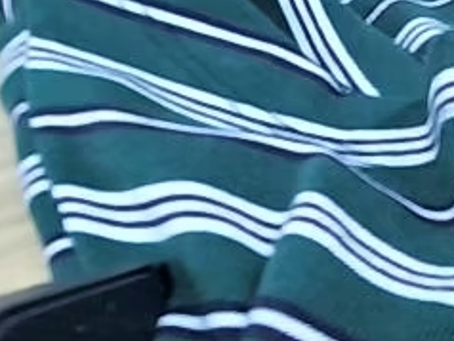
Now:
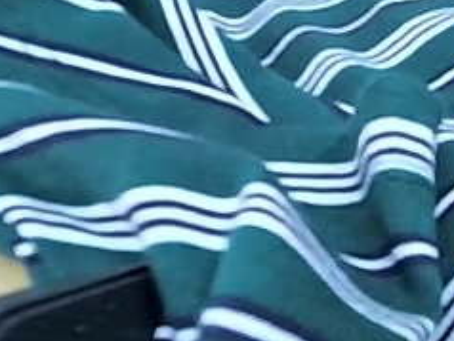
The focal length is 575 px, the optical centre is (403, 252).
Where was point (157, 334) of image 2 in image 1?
on the gripper
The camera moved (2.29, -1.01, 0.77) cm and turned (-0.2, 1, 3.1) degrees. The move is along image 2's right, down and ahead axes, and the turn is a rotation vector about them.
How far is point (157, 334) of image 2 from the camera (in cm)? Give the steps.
Match in image 1: it moves with the camera, so can't triangulate
Estimated depth ~ 8.4 cm
